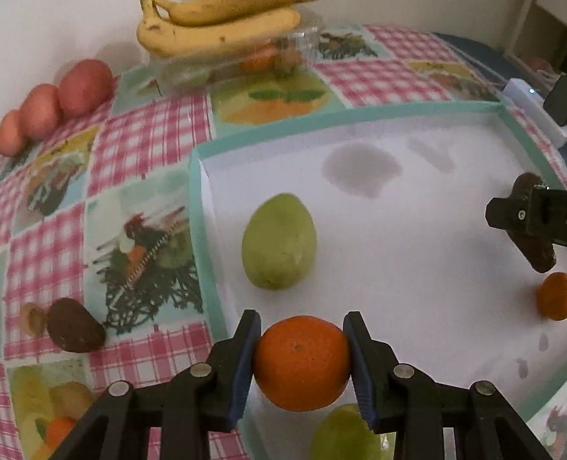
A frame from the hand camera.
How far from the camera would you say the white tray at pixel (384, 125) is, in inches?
7.9 in.
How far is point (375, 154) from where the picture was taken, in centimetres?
20.0 cm.
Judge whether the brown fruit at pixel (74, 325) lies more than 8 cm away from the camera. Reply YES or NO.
YES.
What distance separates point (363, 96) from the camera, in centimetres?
23.5 cm.
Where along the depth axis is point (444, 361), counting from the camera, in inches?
5.1 in.
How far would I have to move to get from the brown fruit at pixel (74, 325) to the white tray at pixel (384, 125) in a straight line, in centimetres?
26.3 cm.
